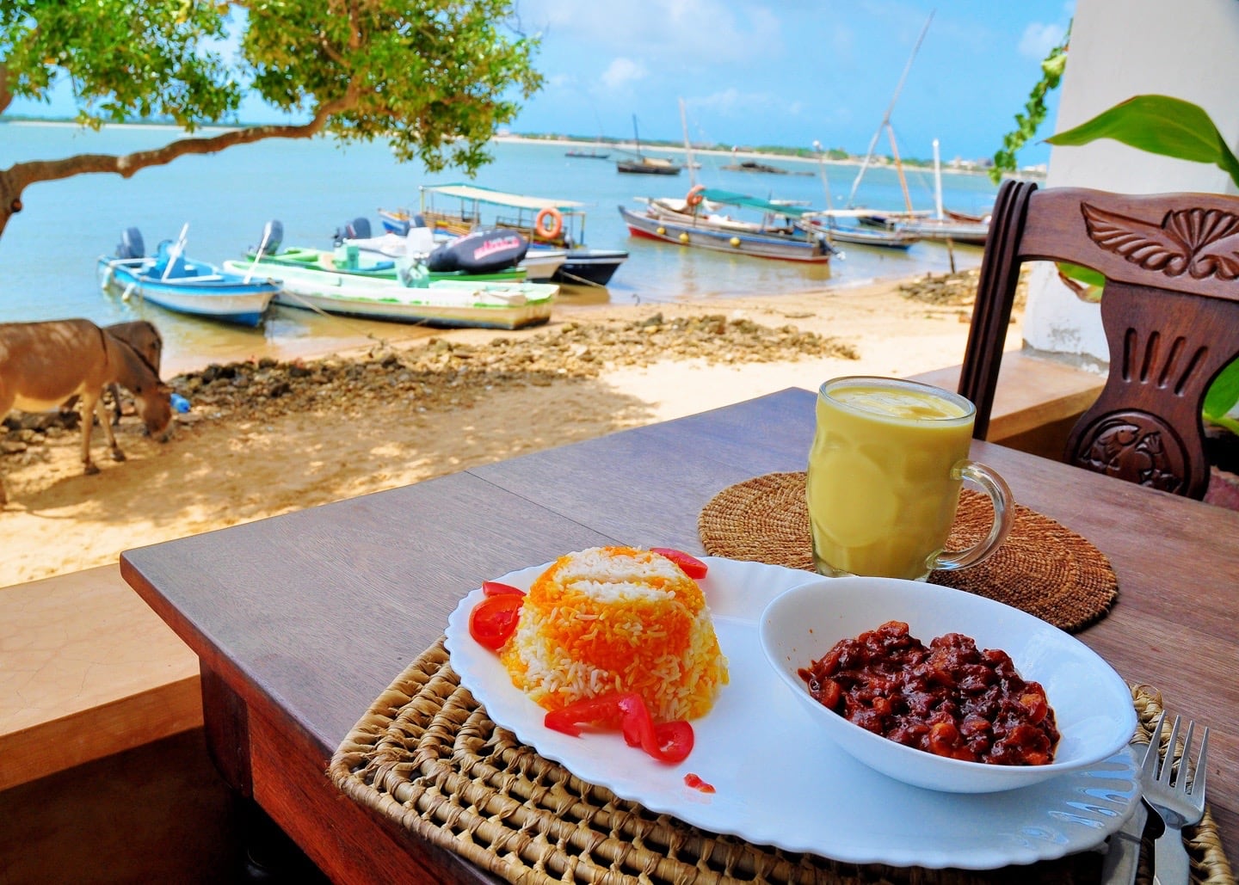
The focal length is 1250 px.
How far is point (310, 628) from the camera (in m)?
0.675
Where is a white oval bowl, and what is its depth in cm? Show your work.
Location: (927, 619)
Edges: (763, 619), (1135, 727)
Size in the image = sqrt((1135 - 763)**2 + (727 - 619)**2) = 387 px
True size ~ 18.4 cm
Distance = focal length * true size / size in the image = 1250 * 18.4 / 387 = 59.4 cm
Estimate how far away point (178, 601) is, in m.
0.697
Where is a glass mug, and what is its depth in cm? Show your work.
Location: (895, 481)
Edges: (870, 379), (917, 580)
Size in the image = sqrt((917 - 870)**2 + (580 - 379)**2) = 206 px
True size ~ 12.1 cm
Distance = focal length * true size / size in the image = 1250 * 12.1 / 206 = 73.4 cm
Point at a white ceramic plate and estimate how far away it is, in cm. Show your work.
Location: (803, 760)
Edges: (451, 656), (1095, 845)
Size in the image = sqrt((1095 - 451)**2 + (845 - 656)**2) = 671 px
True size ~ 28.9 cm
Distance = focal length * true size / size in the image = 1250 * 28.9 / 671 = 53.8 cm
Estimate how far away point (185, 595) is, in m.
0.704
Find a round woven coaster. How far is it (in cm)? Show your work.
Location: (1007, 575)
Edges: (701, 513), (1118, 583)
Size in the image = sqrt((1118 - 701)**2 + (583 - 513)**2) = 423 px
True size ~ 27.6 cm
Distance = focal length * true size / size in the image = 1250 * 27.6 / 423 = 81.6 cm
